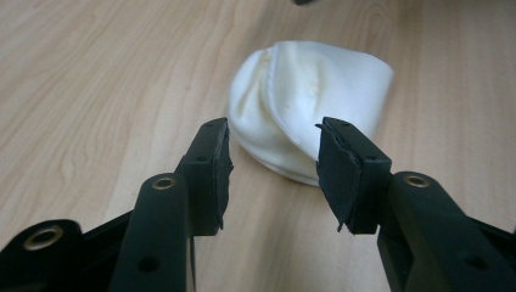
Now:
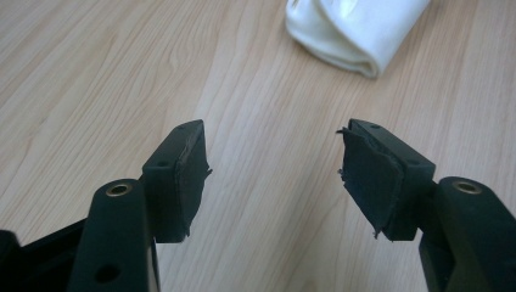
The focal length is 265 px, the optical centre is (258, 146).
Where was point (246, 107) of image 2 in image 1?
hidden
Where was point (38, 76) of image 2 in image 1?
out of view
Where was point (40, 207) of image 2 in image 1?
out of view
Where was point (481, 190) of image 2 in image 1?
on the gripper
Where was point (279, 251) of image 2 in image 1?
out of view
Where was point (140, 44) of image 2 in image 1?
[22, 140]
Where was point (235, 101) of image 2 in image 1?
hidden
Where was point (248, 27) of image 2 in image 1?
[169, 121]
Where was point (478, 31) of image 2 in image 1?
[423, 137]
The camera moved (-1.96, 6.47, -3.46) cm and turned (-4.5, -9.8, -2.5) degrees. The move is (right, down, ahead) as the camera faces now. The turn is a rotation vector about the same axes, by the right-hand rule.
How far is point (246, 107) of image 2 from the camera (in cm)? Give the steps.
Match in image 1: hidden, so can't triangulate
Depth by eye ≈ 18.2 cm
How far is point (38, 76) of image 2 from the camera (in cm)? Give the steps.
Match in image 1: out of view, so can't triangulate
Depth by eye ≈ 23.5 cm
